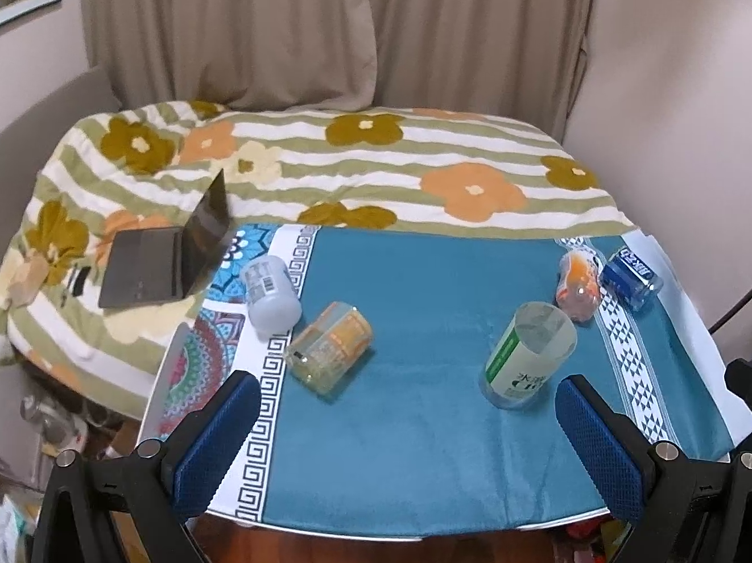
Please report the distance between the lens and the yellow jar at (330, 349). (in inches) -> 12.4 in
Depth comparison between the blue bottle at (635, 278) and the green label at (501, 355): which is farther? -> the blue bottle
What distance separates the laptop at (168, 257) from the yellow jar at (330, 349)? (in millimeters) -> 644 mm
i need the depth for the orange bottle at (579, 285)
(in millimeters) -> 398 mm
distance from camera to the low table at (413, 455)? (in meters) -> 0.302 m
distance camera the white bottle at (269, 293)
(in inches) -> 13.6 in
